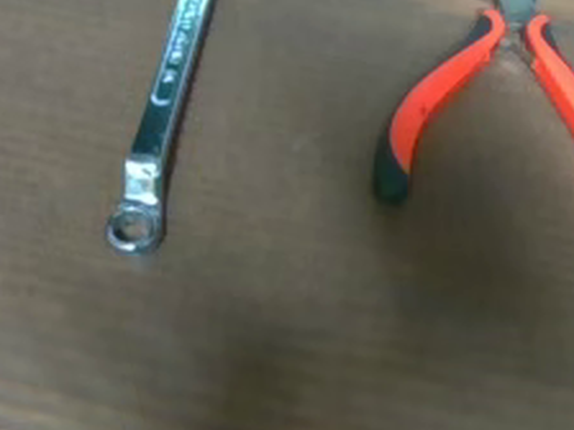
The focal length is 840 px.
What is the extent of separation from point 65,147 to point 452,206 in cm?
12.5

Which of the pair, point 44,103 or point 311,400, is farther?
point 44,103

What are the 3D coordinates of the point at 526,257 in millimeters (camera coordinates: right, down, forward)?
(78, 14, 264)

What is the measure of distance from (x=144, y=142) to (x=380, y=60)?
0.277 feet

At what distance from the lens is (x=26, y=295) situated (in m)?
0.264

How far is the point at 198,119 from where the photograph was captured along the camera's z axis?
287mm

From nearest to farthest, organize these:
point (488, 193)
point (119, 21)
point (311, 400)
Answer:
point (311, 400)
point (488, 193)
point (119, 21)

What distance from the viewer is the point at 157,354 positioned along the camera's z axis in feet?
0.838

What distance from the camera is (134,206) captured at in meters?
0.270

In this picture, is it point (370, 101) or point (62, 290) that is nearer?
point (62, 290)

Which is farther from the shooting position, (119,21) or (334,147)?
(119,21)

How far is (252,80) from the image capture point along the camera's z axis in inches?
11.50

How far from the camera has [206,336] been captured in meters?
0.257

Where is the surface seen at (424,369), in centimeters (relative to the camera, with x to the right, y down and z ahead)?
(4.2, 4.7, 25.0)

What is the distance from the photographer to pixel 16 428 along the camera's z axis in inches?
9.79

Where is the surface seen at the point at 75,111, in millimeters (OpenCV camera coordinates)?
(-66, -33, 289)

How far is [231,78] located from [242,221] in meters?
0.053

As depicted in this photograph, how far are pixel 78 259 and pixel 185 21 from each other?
0.089 meters

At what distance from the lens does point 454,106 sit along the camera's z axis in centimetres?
28.7

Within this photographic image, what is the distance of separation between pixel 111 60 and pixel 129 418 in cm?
12.0

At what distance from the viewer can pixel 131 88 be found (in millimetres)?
292

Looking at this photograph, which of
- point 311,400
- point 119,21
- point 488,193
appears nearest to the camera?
point 311,400

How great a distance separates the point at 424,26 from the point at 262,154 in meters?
0.077
